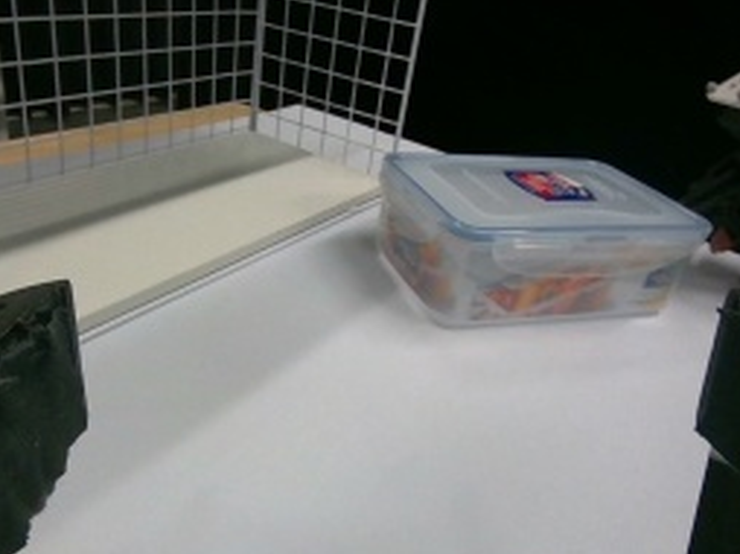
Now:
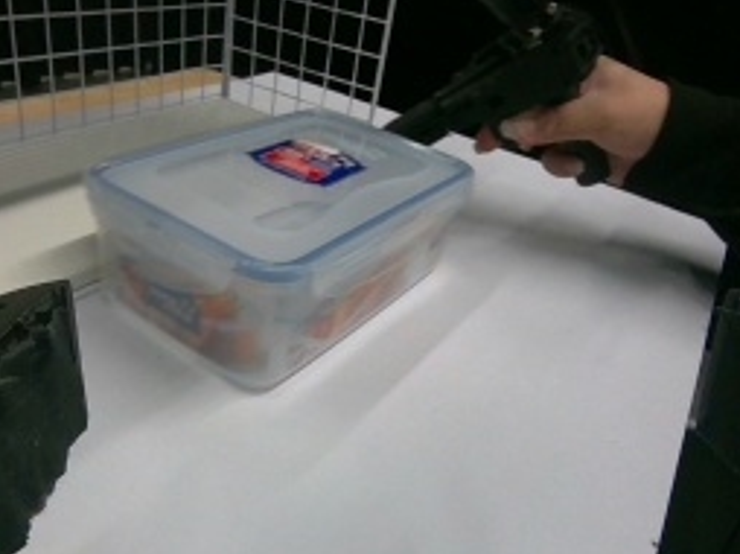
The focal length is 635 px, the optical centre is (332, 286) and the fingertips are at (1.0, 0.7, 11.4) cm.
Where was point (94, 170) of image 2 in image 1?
[130, 203]
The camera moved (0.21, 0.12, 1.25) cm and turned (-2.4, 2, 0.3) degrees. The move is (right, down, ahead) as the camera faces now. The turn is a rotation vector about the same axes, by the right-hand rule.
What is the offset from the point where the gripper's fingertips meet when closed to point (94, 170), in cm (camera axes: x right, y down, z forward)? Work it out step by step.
Match in image 1: (130, 203)
Lens distortion: small
With the camera's turn undone = (130, 203) rotated by (2.4, -2, -0.3) degrees = (103, 176)
Parallax in x = 103 − 94 = 9 px, too small to triangulate
Estimated depth ≈ 28.5 cm
Right of the camera = (x − centre x) × depth ÷ focal length = (94 − 332) × 28.5 ÷ 635 = -10.7 cm
Down from the camera = (y − centre y) × depth ÷ focal length = (170 − 286) × 28.5 ÷ 635 = -5.2 cm
Offset = (right, down, depth) − fingertips = (-10.7, -5.2, 28.5) − (1.0, 0.7, 11.4) = (-11.7, -5.9, 17.1) cm
Is that point where the fingertips would close? no
